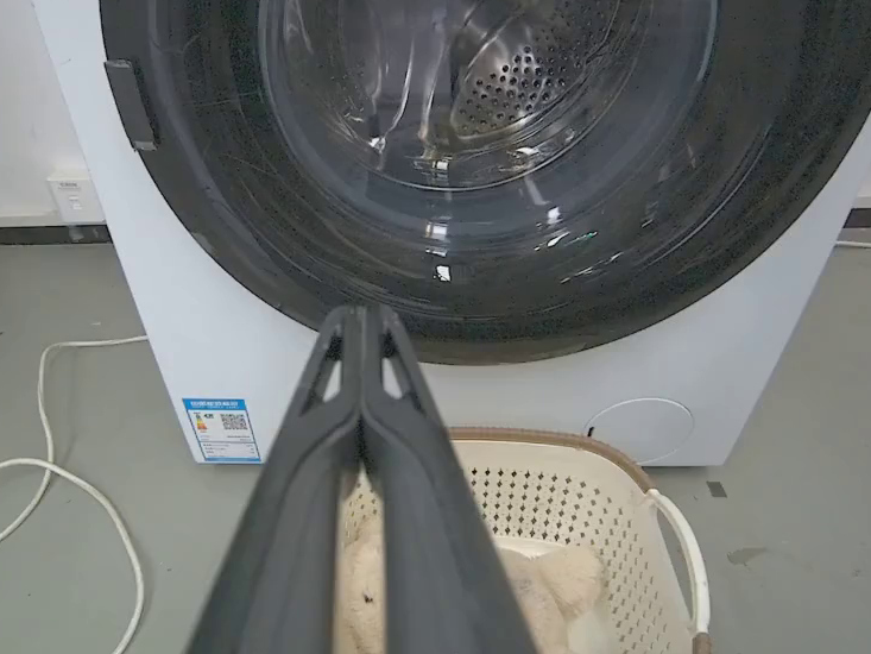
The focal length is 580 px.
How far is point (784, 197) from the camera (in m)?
0.39
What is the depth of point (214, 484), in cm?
69.6
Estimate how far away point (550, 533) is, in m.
0.57
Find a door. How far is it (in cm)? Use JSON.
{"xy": [193, 173], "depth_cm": 42.5}
